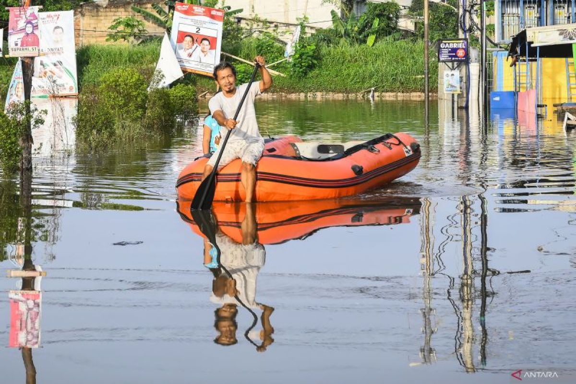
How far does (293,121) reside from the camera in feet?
94.0

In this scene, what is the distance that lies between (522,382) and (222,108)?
6615 millimetres

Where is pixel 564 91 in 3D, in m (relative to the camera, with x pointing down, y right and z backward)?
(-3.09, 8.50, -31.59)

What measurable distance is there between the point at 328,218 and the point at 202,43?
31.5 metres

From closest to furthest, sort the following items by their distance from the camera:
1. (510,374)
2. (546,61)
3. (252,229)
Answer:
(510,374), (252,229), (546,61)

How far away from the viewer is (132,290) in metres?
7.10

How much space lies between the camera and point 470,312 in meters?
6.24

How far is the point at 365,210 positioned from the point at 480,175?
367cm

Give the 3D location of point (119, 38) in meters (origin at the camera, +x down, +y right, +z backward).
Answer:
(-7.55, -8.31, -50.66)

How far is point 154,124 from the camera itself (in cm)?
2297

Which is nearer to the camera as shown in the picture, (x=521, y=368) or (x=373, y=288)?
(x=521, y=368)

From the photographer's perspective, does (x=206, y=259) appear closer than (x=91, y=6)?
Yes

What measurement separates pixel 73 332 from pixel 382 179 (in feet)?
23.9

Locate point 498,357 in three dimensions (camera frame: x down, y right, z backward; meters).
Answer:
(0.85, 1.09, -5.30)

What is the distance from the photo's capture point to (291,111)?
3516 cm

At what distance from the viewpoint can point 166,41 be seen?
131ft

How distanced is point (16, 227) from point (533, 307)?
550 cm

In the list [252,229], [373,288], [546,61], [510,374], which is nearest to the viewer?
[510,374]

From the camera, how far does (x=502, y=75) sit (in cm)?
3566

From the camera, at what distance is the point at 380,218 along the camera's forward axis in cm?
1056

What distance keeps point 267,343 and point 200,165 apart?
598cm

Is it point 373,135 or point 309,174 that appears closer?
point 309,174

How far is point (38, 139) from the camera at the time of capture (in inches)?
845
